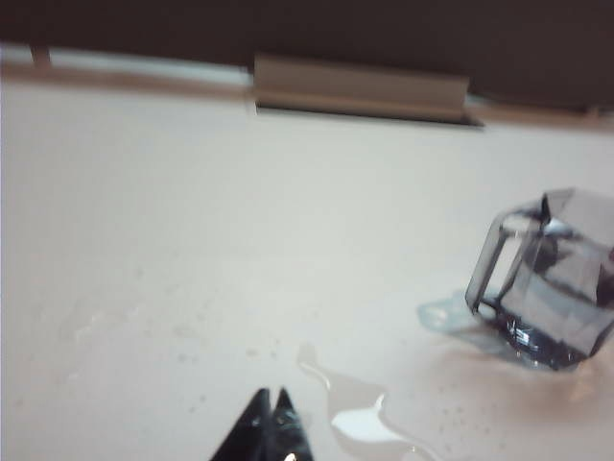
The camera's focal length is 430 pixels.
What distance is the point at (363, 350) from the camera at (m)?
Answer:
0.282 m
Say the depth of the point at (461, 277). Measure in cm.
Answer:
36.6 cm
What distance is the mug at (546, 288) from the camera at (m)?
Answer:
0.270 m
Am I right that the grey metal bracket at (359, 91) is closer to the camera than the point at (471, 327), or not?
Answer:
no
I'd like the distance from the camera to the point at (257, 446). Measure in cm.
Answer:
8.0 cm
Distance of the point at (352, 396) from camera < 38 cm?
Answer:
yes
